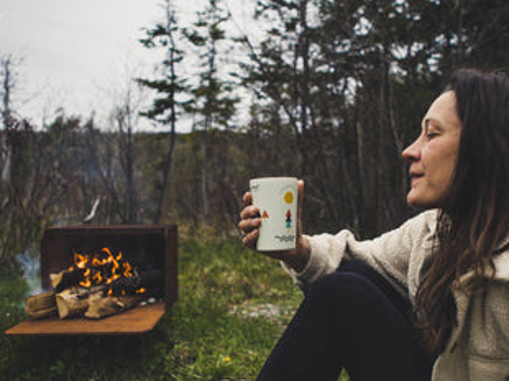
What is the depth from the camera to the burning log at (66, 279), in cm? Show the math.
Edges: (50, 281), (86, 268)
Actual size parallel to the image plane ≈ 23.2 cm
Size in pixels = sqrt((86 - 50)^2 + (281 - 268)^2) = 38 px
Focal length ≈ 450 px
Distance from the camera = focal length * actual size / size in pixels = 450 * 23.2 / 38 = 274.7 cm
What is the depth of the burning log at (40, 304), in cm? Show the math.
Edges: (24, 305), (56, 305)
Actual size parallel to the image plane ≈ 18.1 cm
Size in pixels = 56 - 24 = 32 px
Distance from the camera = focal length * actual size / size in pixels = 450 * 18.1 / 32 = 254.5 cm
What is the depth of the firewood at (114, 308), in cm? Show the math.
Edges: (87, 305), (138, 303)
Actual size parallel to the image plane ≈ 29.2 cm
Size in pixels = sqrt((138 - 87)^2 + (305 - 303)^2) = 51 px
Distance from the camera = focal length * actual size / size in pixels = 450 * 29.2 / 51 = 257.6 cm
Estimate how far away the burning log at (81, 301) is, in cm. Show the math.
Edges: (55, 299), (102, 294)
Actual size parallel to the image plane ≈ 26.6 cm
Size in pixels = sqrt((102 - 55)^2 + (299 - 294)^2) = 47 px
Distance from the camera = focal length * actual size / size in pixels = 450 * 26.6 / 47 = 254.7 cm
